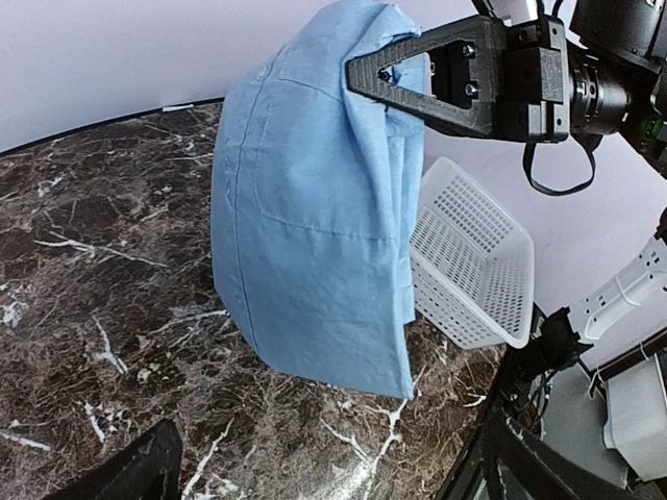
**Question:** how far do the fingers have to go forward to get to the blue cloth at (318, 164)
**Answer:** About 10.9 cm.

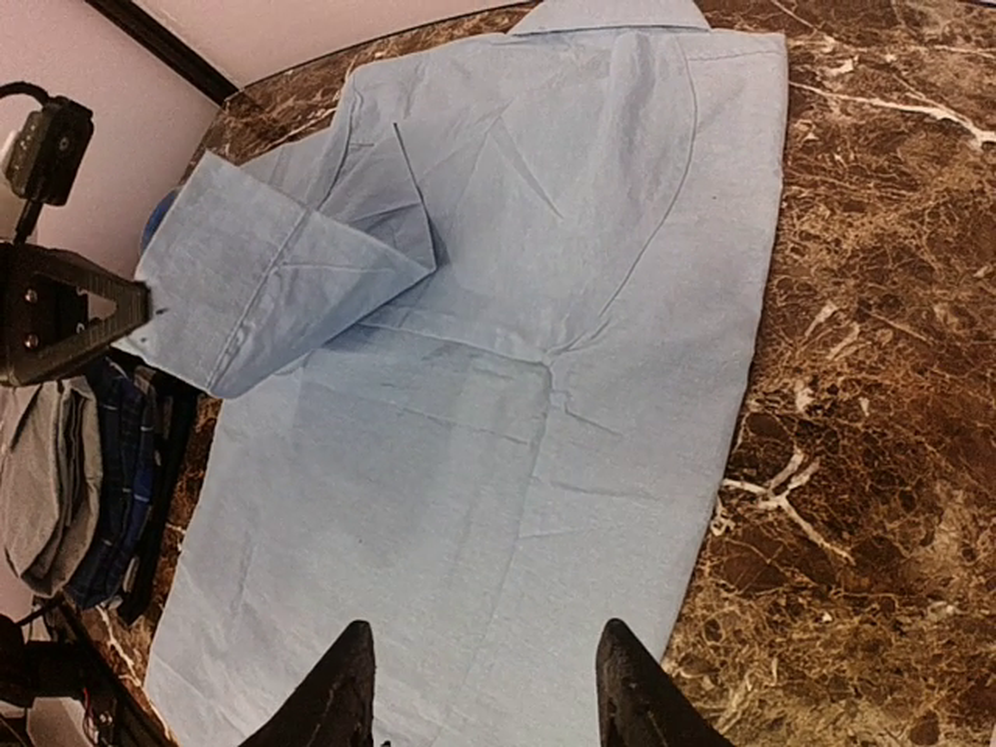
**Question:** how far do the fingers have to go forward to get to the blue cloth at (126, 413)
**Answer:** About 24.5 cm.

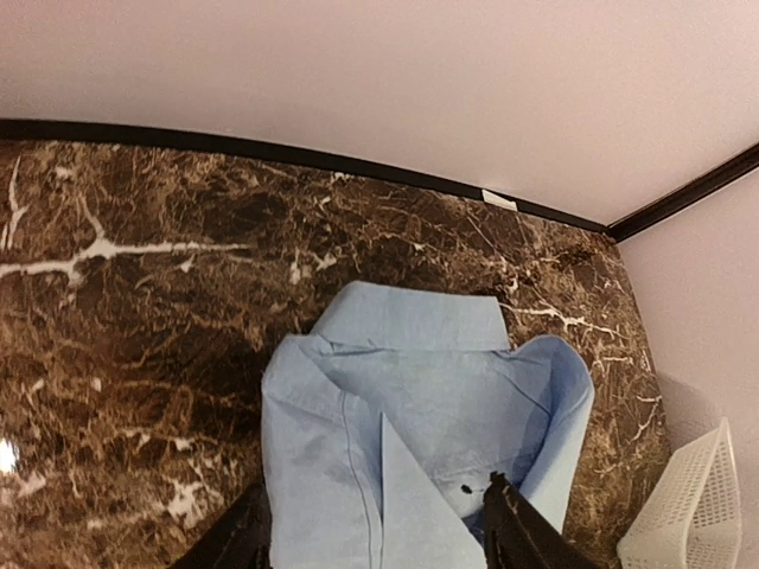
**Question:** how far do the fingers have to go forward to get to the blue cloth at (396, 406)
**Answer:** About 15.5 cm.

